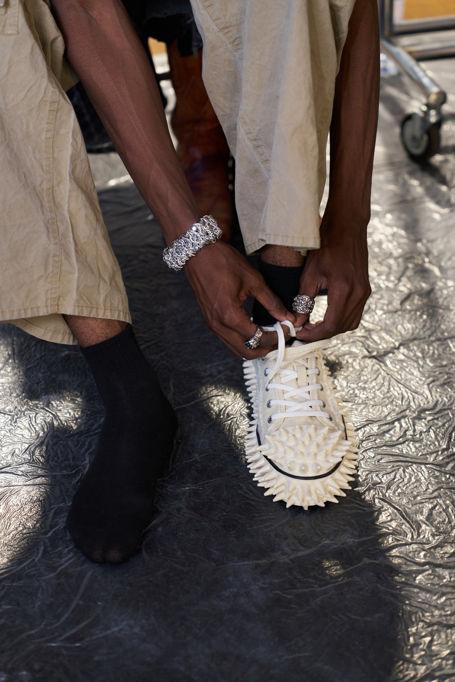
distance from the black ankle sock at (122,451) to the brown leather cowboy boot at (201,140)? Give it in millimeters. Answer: 629 mm
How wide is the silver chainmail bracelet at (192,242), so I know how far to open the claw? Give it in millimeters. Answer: 24 mm
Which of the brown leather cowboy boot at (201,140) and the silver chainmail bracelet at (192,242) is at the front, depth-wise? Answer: the silver chainmail bracelet
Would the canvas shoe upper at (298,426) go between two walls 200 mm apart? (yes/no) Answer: yes
